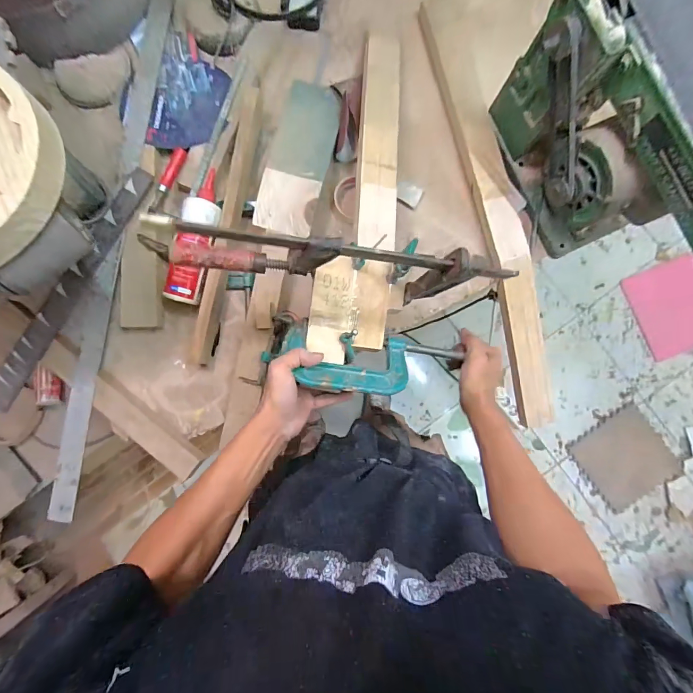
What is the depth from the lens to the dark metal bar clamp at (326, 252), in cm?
43.2
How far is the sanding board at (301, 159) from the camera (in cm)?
66.1
